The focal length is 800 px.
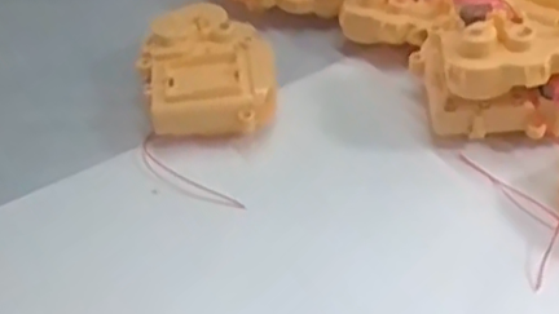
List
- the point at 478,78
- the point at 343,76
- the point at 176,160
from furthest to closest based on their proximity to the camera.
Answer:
the point at 343,76 > the point at 176,160 > the point at 478,78

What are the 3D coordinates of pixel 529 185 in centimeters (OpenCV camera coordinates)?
(12.2, 1.4, 39.0)

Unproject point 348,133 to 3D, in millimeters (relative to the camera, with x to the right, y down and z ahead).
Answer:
(38, -13, 434)

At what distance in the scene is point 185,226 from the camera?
45.4cm

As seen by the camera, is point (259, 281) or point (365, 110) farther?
point (259, 281)

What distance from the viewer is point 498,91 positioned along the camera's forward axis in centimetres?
38.2

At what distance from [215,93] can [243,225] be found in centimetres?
9.3

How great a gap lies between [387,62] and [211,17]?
0.353 feet

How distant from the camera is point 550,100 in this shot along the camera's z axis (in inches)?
15.44

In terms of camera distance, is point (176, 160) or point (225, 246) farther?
point (225, 246)

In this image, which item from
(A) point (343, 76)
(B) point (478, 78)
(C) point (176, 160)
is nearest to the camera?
(B) point (478, 78)

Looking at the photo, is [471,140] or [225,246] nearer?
[471,140]

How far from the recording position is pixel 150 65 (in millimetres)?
431

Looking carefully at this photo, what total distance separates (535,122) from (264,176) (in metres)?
0.143

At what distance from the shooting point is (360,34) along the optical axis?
1.563ft

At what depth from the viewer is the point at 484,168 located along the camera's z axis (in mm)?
400

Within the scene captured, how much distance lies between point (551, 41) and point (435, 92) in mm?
63

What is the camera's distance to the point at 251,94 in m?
0.406

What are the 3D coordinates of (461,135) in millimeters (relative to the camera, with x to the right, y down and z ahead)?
(92, -11, 406)

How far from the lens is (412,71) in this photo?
1.447ft

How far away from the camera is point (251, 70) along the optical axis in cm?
42.0

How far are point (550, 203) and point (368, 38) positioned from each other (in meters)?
0.154

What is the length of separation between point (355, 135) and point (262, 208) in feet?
0.227
